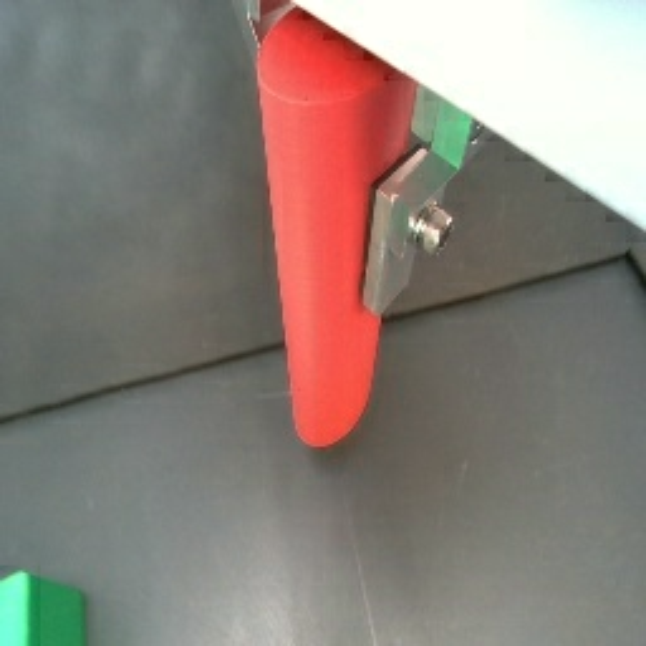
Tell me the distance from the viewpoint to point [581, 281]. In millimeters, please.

304 millimeters

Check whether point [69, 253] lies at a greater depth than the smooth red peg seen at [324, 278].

yes

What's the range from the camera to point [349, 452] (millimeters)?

253 millimeters

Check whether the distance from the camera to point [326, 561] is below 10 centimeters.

no

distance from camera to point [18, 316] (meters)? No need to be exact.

0.26 meters

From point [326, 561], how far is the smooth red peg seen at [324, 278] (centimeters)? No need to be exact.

14 centimeters

